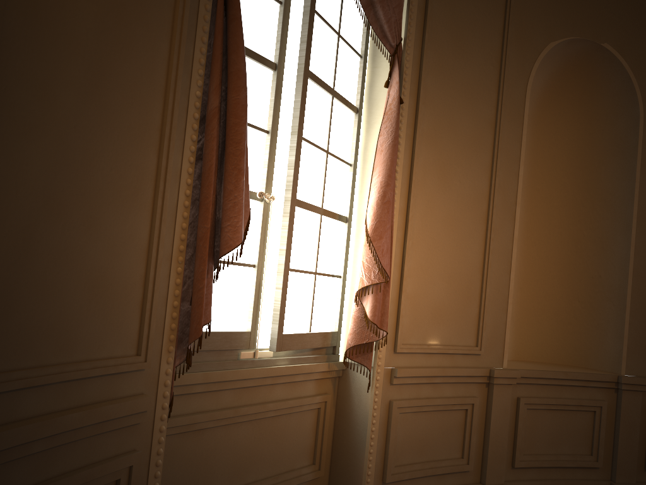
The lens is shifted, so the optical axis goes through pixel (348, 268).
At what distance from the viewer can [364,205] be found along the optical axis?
3.17m

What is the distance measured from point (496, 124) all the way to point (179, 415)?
8.27 ft

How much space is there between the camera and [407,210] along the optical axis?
10.2 feet

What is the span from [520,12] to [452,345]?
2.18 metres

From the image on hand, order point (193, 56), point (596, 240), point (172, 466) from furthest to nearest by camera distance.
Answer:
point (596, 240), point (172, 466), point (193, 56)

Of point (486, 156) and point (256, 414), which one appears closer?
point (256, 414)

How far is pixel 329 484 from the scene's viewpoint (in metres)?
3.15

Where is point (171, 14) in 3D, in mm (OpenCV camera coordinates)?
(-577, -828, 1825)

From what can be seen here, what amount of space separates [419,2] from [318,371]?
2.11 metres

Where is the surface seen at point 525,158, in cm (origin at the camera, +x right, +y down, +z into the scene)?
(131, -82, 416)

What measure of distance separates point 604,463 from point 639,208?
1.76m

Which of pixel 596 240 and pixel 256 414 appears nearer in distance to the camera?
pixel 256 414

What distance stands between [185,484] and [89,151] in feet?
4.82

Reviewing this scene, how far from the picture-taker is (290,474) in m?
2.86

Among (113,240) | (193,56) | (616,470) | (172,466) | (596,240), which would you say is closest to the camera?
(113,240)

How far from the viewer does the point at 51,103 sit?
1.41 metres

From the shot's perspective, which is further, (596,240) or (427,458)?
(596,240)

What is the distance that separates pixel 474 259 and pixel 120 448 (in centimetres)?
233

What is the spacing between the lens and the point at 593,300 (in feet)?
13.4

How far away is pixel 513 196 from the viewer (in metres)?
3.59

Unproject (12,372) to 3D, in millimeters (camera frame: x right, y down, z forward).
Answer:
(-806, 250, 1342)

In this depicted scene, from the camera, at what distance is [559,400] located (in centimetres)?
368

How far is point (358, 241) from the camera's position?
3.17 metres
